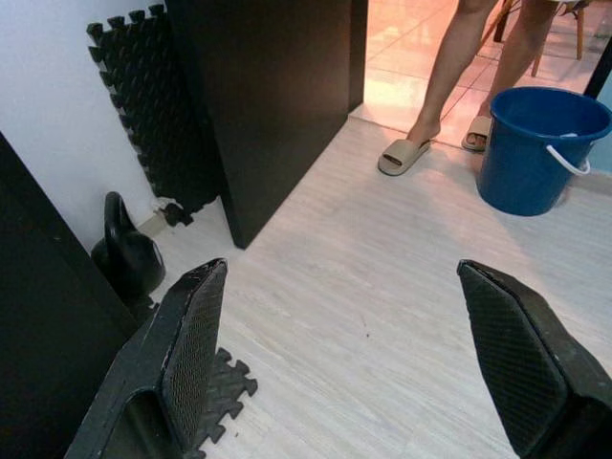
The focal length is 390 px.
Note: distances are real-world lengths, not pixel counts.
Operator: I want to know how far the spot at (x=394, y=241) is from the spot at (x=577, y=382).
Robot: about 0.982 m
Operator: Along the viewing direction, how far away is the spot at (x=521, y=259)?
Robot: about 0.960 m
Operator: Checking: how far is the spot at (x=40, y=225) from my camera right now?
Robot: about 0.495 m
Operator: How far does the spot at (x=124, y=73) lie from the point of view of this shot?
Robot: about 0.837 m
